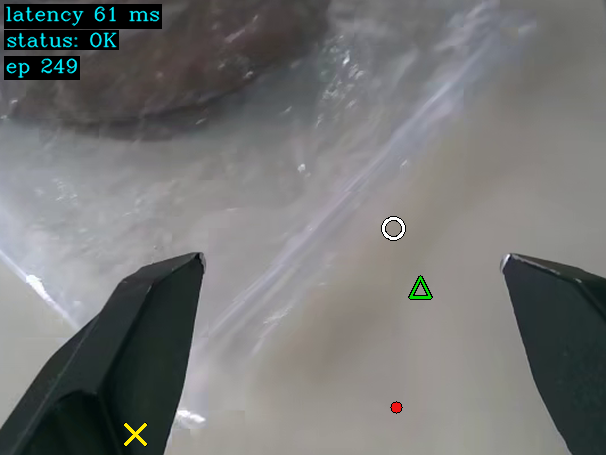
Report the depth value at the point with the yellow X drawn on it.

Maybe 65 mm.

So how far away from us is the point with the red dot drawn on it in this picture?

Approximately 111 mm.

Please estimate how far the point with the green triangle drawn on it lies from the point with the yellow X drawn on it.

My estimate is 86 mm.

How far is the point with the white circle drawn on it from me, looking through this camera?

137 mm from the camera.

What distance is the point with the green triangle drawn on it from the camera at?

Close to 127 mm.

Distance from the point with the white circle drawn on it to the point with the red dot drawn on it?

Close to 52 mm.

